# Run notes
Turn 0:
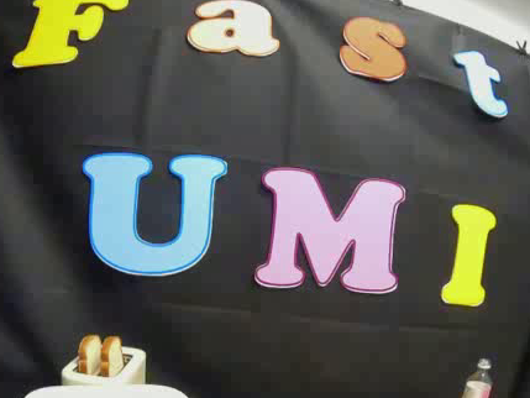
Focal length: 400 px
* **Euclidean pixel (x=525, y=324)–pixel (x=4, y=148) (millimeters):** 1529
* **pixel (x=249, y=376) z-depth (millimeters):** 821
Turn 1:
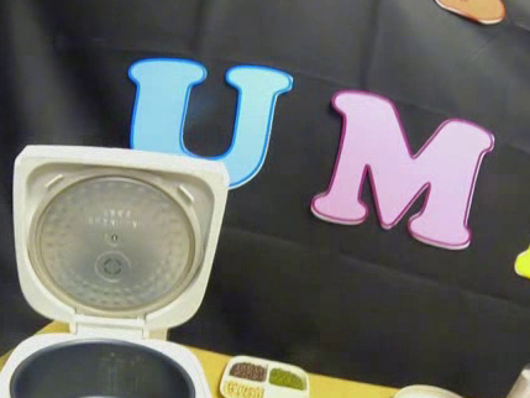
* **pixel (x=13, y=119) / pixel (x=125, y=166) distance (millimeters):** 594
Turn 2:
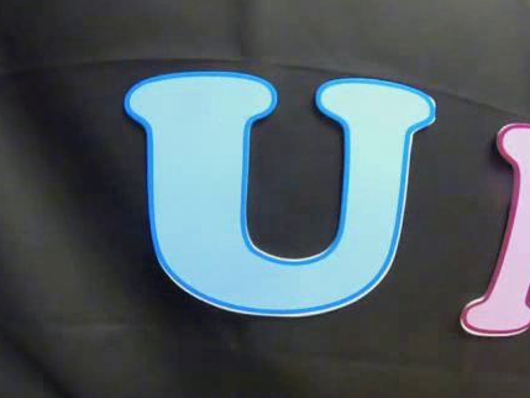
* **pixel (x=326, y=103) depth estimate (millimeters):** 429
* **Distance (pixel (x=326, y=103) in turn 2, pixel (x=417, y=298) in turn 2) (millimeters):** 273
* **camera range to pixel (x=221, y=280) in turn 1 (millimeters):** 795
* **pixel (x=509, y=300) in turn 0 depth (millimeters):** 941
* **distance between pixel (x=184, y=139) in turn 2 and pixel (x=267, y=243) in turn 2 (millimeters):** 162
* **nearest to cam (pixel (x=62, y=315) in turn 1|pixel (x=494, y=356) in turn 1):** pixel (x=62, y=315) in turn 1
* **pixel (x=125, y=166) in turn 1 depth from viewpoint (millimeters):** 401
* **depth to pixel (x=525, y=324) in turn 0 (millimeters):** 934
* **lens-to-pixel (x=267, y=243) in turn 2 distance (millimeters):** 443
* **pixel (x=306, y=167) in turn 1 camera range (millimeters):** 797
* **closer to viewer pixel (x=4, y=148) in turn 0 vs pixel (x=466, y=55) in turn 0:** pixel (x=4, y=148) in turn 0
